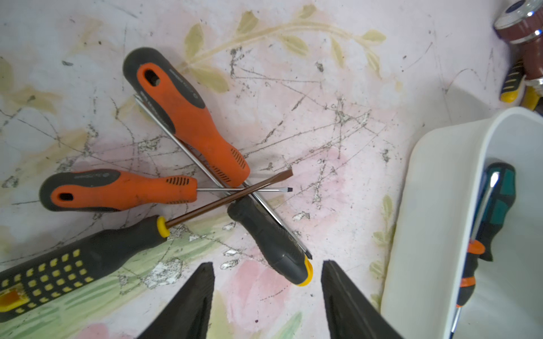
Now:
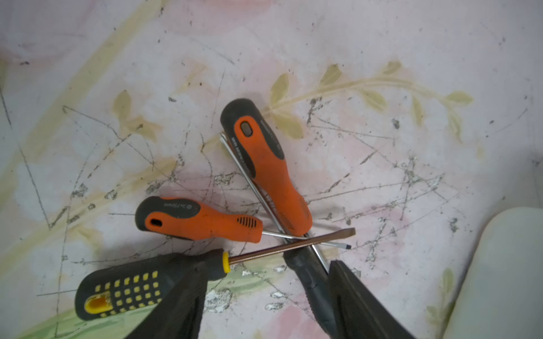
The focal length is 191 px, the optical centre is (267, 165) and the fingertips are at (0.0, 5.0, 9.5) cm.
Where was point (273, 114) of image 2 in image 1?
[192, 69]
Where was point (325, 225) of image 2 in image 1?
[267, 174]
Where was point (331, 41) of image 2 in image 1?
out of view
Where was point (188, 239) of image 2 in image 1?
[113, 209]
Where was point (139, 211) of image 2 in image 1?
[43, 189]
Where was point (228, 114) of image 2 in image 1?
[129, 65]
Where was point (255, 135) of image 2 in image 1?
[163, 83]
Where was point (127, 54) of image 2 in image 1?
out of view
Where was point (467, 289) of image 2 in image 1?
[403, 209]
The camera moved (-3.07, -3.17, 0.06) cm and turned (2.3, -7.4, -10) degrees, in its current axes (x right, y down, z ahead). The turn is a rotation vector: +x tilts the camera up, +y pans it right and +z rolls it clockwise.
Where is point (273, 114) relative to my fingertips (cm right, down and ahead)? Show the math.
Match in image 1: (192, 69)
Lens distortion: small
With the camera's turn undone = (192, 69) rotated by (-2.3, 7.4, 10) degrees = (236, 73)
Shift in y = 73 - 114 = -41 px
Pixels from centre = 73 - 165 = -92 px
Depth = (focal length × move down - pixels from centre × move ahead) / shift = (191 × (-3.17) - (-92) × 0.06) / (-41) = (-605.47 - (-5.52)) / (-41) = -599.95 / (-41) = 14.6 cm
Right of the camera ≈ 0.4 cm
Down from the camera ≈ -3.6 cm
Offset = (right, down, depth) - fingertips = (0.4, -3.6, 14.6) - (0.0, 5.0, 9.5) = (0.4, -8.6, 5.1) cm
Would the fingertips close on that exact spot? no
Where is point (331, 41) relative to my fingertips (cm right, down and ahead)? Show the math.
Match in image 1: out of view, so can't triangulate
Estimated depth ≈ 15.7 cm
Right of the camera ≈ 5.3 cm
Down from the camera ≈ -9.6 cm
Offset = (right, down, depth) - fingertips = (5.3, -9.6, 15.7) - (0.0, 5.0, 9.5) = (5.3, -14.6, 6.2) cm
Would the fingertips close on that exact spot? no
